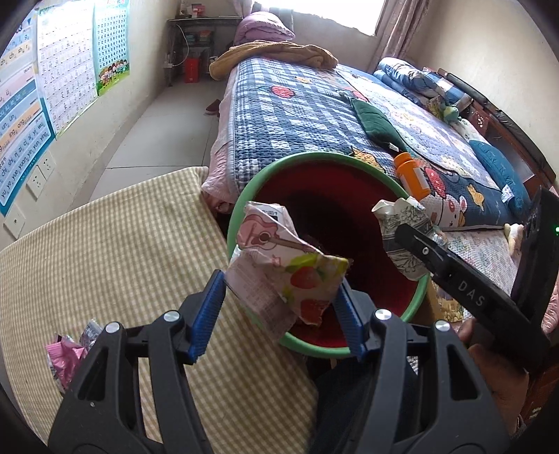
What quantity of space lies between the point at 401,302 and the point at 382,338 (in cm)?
21.5

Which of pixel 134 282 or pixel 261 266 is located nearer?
pixel 261 266

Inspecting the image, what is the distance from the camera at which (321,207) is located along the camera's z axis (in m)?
0.354

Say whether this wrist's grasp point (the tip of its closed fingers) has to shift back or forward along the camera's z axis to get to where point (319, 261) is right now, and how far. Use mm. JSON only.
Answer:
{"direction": "back", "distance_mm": 35}

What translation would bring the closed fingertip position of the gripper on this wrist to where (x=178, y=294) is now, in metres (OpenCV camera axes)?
(-0.126, 0.061, 0.110)

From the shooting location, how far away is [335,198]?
33.6cm

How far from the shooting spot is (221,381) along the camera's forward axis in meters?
0.187

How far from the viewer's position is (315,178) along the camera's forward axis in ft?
0.965

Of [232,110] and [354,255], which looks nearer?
[354,255]

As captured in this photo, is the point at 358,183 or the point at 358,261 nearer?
the point at 358,183

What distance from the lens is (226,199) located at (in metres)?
0.326

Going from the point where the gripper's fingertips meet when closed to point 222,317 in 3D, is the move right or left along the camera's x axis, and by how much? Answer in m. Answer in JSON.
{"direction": "left", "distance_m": 0.068}

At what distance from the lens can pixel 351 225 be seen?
361 mm

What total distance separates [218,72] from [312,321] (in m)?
1.378

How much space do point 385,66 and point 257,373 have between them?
226.7 cm

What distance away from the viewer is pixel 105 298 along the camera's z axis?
8.09 inches

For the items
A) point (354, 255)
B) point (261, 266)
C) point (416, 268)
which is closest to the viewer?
point (261, 266)

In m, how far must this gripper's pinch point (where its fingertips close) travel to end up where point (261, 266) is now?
0.032

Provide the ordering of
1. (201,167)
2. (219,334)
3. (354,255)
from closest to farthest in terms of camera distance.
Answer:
(219,334) < (354,255) < (201,167)

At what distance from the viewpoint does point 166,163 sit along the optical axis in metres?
1.011

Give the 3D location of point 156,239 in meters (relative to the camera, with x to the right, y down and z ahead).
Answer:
(-0.177, 0.029, 0.277)

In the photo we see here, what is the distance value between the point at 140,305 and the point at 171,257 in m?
0.081

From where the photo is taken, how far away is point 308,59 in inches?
39.73

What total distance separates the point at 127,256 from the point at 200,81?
224.0 cm

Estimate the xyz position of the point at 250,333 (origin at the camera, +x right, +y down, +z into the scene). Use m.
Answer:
(-0.033, 0.137, 0.231)

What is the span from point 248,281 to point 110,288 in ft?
0.814

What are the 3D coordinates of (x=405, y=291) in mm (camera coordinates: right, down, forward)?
(166, 95, 235)
